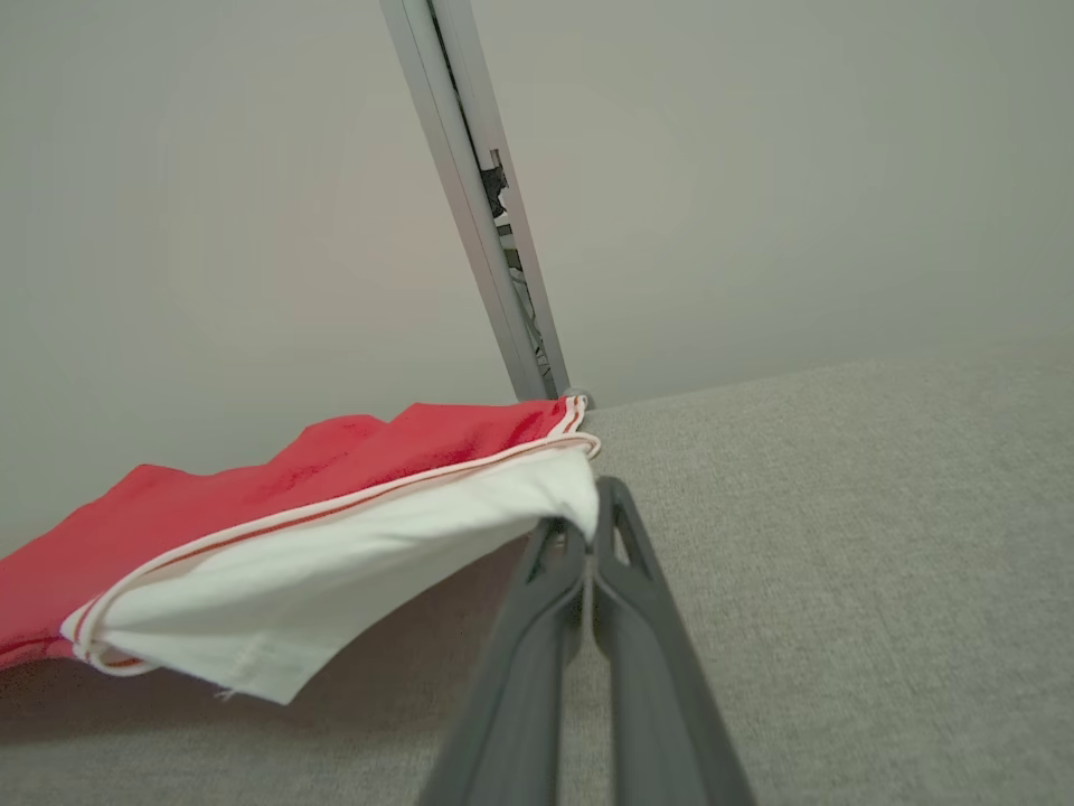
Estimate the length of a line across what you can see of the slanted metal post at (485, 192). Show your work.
True span ≈ 7.0 cm
Edges: (449, 204), (518, 183)
Apparent span = √((518 − 449)² + (204 − 183)²) = 72 px
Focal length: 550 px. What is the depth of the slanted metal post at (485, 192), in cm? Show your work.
Distance from the camera = focal length × true span / apparent span = 550 × 7.0 / 72 = 53.5 cm
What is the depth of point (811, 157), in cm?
50.5
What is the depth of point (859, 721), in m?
0.155
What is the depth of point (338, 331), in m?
0.613
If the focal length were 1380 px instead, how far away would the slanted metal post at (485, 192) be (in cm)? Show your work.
Distance from the camera = focal length × true span / apparent span = 1380 × 7.0 / 72 = 134.2 cm
